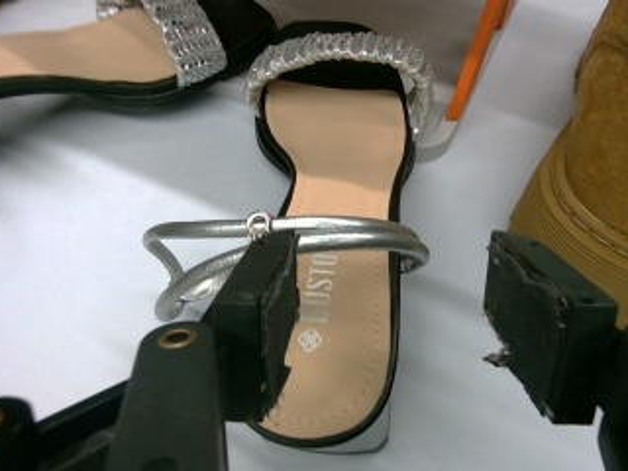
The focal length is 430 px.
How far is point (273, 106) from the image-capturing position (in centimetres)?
23.5

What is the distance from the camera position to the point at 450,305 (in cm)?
19.3

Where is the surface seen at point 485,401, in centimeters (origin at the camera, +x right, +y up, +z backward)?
(7.1, -6.8, -16.9)

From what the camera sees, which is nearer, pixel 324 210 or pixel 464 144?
pixel 324 210

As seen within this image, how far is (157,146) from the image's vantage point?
25.8 centimetres

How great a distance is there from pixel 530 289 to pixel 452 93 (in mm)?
214

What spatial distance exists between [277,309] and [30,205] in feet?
0.704

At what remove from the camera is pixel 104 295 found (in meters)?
0.206

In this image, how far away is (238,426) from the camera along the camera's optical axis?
0.559 ft

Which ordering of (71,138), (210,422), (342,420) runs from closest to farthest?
(210,422), (342,420), (71,138)

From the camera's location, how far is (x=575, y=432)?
160 mm

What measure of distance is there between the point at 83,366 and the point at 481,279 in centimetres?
18.1

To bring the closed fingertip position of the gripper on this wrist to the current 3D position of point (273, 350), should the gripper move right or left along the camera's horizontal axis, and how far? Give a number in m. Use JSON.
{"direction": "left", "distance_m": 0.027}

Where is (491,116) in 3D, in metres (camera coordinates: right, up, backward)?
(0.113, 0.075, -0.260)

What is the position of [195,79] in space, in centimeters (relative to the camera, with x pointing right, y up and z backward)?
(-6.7, 8.9, -25.0)

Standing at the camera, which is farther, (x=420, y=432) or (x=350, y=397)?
(x=420, y=432)

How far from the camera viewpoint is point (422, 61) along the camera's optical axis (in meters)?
0.207

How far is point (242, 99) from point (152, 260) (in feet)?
0.384

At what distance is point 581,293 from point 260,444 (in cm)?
13.8

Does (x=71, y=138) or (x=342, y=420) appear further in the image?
(x=71, y=138)

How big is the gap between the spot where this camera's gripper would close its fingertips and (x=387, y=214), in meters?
0.062

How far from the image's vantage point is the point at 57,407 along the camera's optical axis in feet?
0.588

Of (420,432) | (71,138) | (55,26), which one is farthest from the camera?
(55,26)

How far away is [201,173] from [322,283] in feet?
0.426

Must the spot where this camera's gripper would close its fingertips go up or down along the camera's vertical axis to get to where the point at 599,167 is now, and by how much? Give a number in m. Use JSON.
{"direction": "up", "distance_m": 0.032}

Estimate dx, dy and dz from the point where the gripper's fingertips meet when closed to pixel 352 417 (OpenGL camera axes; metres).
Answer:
(-0.009, -0.045, -0.010)

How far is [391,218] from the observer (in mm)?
170
